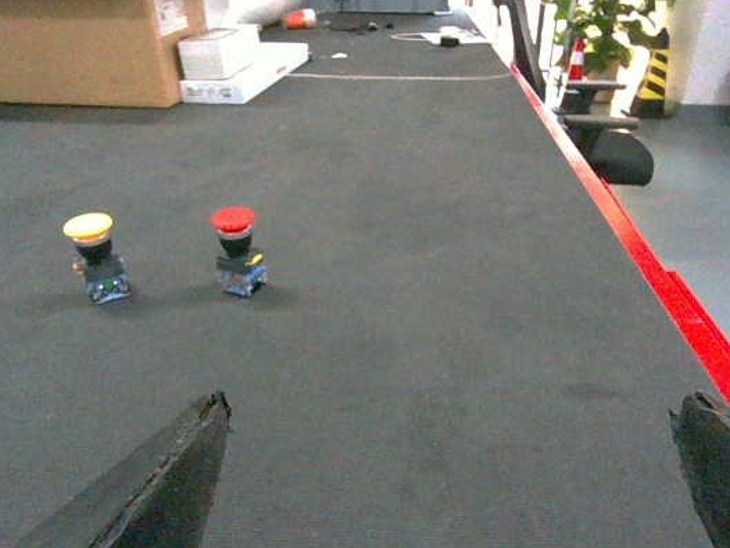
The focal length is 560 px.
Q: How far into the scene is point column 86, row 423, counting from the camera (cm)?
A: 40.2 cm
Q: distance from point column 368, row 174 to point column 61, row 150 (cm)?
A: 52.1 cm
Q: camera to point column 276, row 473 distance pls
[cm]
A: 35.8 cm
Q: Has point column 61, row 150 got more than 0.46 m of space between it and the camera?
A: Yes
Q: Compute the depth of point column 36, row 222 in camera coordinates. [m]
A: 0.705 m
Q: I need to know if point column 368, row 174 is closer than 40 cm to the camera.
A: No
